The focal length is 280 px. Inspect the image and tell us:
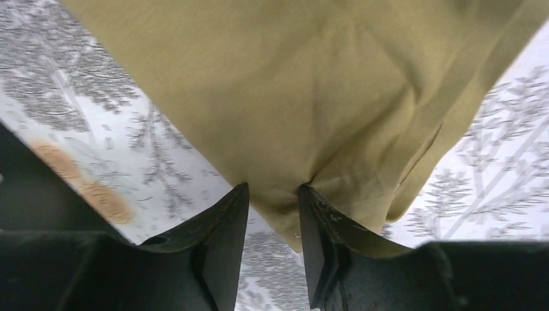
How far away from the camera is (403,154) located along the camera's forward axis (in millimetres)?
124

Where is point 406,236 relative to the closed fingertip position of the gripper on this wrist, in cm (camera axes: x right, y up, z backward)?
(7.8, -2.6, -1.0)

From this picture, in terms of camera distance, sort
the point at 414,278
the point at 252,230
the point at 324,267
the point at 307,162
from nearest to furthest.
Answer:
the point at 414,278
the point at 324,267
the point at 307,162
the point at 252,230

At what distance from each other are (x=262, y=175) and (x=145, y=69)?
7.5 cm

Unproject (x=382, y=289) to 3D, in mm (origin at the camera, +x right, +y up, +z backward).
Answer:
(17, -20, -43)

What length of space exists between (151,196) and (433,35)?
17.3 centimetres

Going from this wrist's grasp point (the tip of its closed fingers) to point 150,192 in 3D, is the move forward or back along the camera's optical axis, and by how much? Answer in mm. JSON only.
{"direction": "forward", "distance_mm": 29}

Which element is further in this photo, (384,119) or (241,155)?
(241,155)

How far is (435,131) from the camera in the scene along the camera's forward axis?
0.381 ft

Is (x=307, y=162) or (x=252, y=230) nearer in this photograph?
(x=307, y=162)

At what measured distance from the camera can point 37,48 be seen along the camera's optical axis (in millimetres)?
131

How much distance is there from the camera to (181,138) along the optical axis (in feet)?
0.48

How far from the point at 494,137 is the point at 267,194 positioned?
0.11 metres

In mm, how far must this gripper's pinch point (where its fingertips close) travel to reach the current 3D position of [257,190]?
9

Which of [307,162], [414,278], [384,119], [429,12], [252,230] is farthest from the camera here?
[252,230]

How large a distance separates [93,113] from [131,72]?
0.04 metres

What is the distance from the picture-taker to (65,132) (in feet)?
0.53

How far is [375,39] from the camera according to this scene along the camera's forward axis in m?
0.10

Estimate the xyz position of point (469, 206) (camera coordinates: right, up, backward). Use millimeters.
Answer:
(97, -24, -139)

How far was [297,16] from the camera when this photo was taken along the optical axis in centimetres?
10.1

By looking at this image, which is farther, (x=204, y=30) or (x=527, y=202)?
(x=527, y=202)

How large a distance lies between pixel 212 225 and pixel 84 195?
15.5 centimetres

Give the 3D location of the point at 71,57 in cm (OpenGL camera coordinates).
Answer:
(-9.7, 4.8, -13.0)

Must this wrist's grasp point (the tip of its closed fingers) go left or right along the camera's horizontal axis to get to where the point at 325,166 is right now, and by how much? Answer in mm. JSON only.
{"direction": "right", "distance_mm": 27}

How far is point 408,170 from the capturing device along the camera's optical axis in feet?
0.42

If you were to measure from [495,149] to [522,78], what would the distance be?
3.1cm

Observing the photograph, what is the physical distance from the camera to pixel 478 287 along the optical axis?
30 mm
